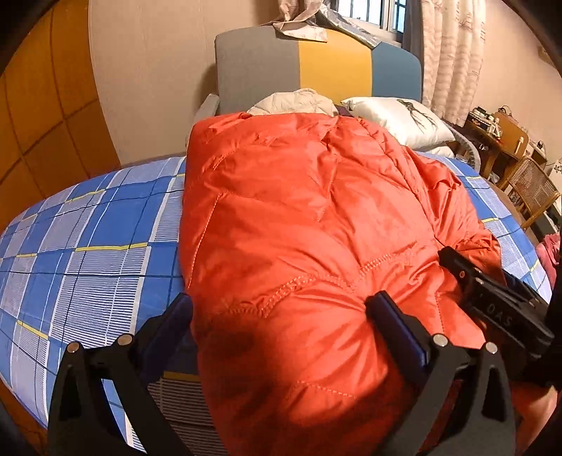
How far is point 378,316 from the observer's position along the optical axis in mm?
92

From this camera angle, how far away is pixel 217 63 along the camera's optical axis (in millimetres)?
727

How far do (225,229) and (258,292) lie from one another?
0.04m

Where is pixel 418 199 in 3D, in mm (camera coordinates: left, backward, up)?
(-121, -161, 31)

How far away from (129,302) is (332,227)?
0.761ft

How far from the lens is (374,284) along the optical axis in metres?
0.11

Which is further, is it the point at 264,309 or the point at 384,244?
the point at 384,244

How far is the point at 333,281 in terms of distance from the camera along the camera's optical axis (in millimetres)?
105

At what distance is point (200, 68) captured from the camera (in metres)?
0.94

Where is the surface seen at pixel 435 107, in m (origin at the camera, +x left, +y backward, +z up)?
(-1.075, -1.009, 0.887)

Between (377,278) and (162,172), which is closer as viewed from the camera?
(377,278)

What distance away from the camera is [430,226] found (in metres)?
0.15

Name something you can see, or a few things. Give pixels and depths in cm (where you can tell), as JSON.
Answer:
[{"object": "barred window", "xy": [372, 13]}, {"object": "orange quilted jacket", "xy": [299, 228], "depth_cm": 11.4}]

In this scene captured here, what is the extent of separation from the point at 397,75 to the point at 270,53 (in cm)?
69.6

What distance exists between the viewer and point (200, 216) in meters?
0.14

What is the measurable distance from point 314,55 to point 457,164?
0.79m

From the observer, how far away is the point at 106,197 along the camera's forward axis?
32.3cm

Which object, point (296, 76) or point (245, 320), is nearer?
point (245, 320)
